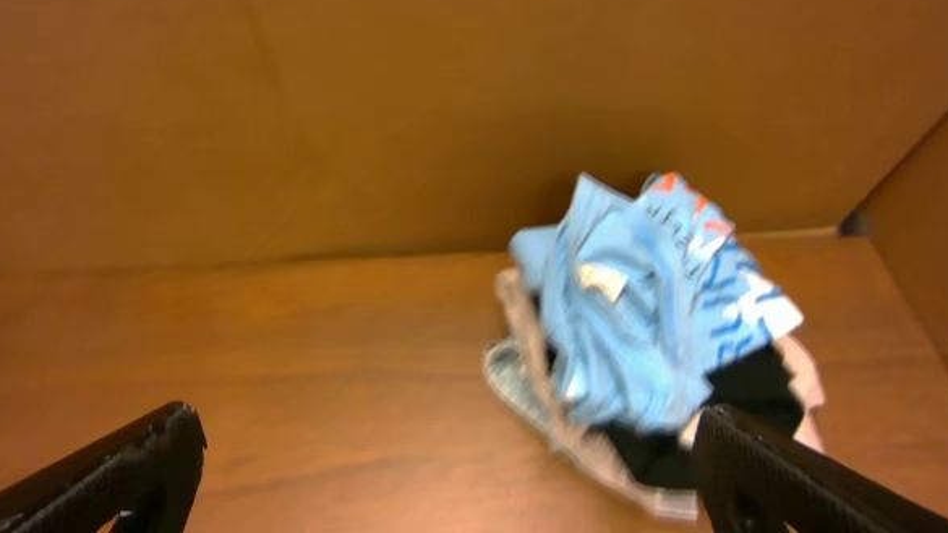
Please say distance from gripper finger tip until the blue cloth at (637, 341). Give it in millimetres.
Estimated at 347 mm.
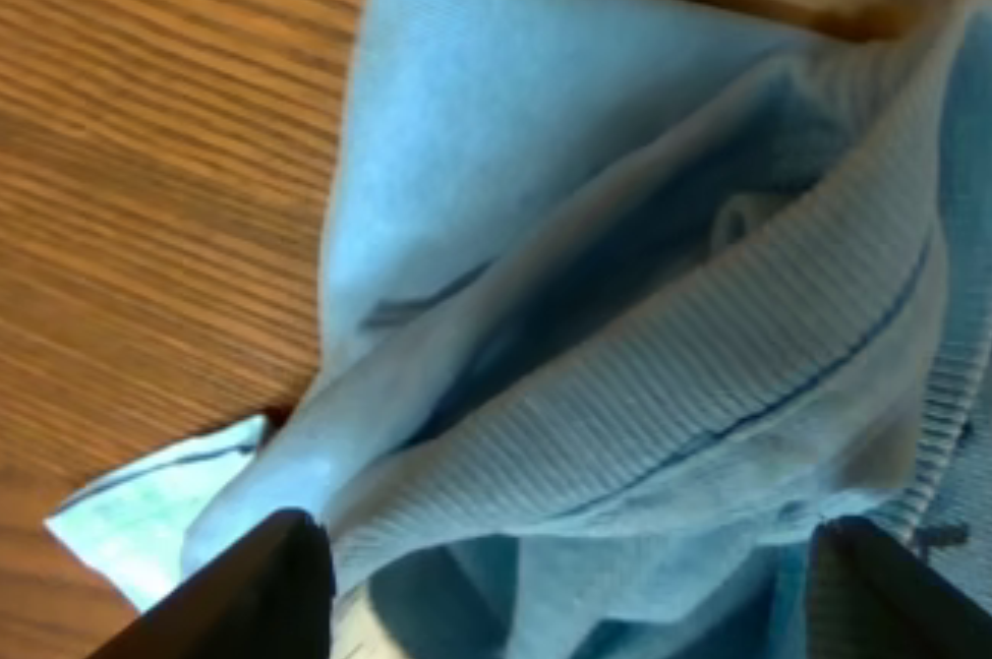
Please say distance from gripper finger tip until the blue garment at (761, 282). Give it in millimetres.
Estimated at 38 mm.
